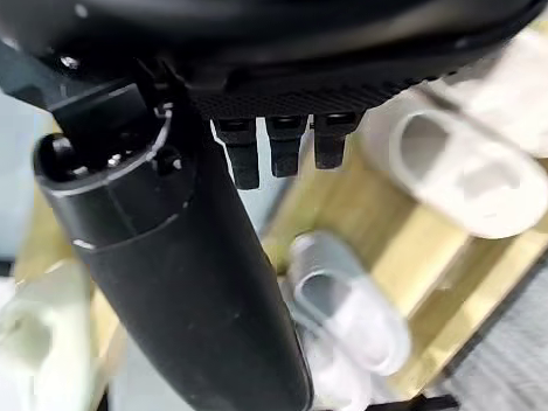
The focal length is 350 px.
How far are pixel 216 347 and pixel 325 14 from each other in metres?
0.06

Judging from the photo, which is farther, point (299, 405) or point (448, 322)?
point (448, 322)

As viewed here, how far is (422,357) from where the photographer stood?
612mm

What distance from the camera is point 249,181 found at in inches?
6.94

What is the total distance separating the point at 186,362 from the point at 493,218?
1.267 feet

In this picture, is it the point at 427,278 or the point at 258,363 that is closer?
the point at 258,363

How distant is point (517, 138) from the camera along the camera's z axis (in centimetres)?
37.6

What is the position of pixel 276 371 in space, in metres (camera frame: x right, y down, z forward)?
(0.000, 0.036, 0.076)

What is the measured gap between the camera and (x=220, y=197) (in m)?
0.06

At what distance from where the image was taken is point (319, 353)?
0.51 meters

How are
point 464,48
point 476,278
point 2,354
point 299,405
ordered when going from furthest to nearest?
point 476,278, point 2,354, point 299,405, point 464,48

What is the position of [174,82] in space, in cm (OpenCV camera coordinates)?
(-1.7, -2.0, 5.7)

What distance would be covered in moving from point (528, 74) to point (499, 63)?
0.103ft

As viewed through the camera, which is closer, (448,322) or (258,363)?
(258,363)

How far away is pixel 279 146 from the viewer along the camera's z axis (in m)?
0.16

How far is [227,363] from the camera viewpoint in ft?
0.23

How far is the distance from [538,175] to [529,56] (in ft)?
0.40

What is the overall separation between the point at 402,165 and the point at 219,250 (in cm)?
41.1

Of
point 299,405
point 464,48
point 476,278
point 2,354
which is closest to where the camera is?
point 464,48

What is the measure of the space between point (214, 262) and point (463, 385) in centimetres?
74.4

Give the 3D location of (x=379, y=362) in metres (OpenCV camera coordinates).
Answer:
(0.124, 0.189, 0.439)

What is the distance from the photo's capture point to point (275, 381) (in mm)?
76

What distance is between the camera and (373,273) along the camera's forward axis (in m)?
0.51
